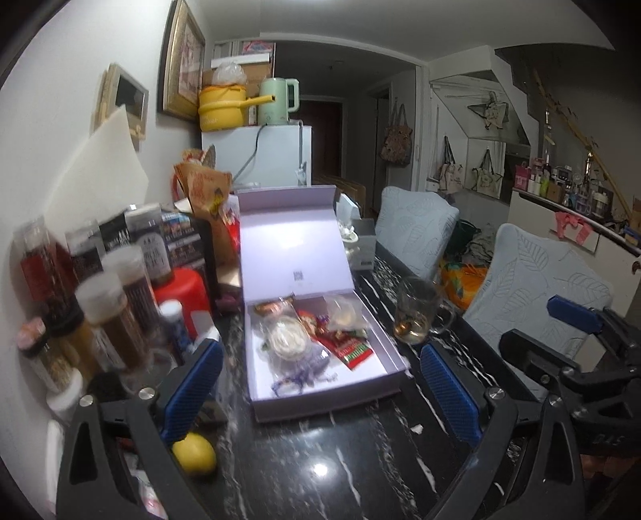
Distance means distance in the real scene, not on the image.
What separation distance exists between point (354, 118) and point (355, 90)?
19.74 inches

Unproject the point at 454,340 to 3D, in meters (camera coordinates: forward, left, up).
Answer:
(0.441, -0.281, -0.144)

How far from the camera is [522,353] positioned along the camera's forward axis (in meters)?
0.09

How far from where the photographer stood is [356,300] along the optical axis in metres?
0.46

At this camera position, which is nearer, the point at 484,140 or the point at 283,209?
the point at 283,209

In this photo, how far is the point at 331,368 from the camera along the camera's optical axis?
1.268ft

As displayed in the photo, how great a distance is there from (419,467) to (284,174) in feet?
3.73

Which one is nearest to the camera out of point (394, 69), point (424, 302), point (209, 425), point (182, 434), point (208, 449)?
point (182, 434)

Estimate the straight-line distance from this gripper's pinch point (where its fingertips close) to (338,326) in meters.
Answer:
0.27

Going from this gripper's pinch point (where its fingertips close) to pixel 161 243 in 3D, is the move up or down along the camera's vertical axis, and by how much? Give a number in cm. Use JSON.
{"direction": "up", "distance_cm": 7.4}

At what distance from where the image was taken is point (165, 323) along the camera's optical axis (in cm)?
27.9

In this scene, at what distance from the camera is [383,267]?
73.5 cm

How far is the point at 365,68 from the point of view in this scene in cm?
183.6

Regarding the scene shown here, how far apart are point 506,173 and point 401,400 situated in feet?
9.32

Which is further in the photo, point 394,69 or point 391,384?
point 394,69

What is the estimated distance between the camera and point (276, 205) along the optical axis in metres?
0.55

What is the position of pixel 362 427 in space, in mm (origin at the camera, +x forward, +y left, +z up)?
(288, -60, -218)

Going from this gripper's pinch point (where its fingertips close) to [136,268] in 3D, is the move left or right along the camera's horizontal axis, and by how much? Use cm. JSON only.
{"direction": "left", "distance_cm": 21.3}

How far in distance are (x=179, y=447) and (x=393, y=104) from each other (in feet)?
9.39

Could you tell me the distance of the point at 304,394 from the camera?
0.28 metres

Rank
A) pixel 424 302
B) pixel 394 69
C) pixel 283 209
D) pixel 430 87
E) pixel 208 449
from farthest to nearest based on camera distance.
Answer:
1. pixel 394 69
2. pixel 430 87
3. pixel 283 209
4. pixel 424 302
5. pixel 208 449

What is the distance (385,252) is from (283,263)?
461 mm

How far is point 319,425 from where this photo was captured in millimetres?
294

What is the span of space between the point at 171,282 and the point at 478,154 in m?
2.73

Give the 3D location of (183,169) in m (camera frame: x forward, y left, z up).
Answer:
(0.426, 0.282, 0.211)

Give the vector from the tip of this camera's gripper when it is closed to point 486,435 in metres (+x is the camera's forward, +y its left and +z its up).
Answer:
(-0.084, -0.049, -0.013)

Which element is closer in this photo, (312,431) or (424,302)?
(312,431)
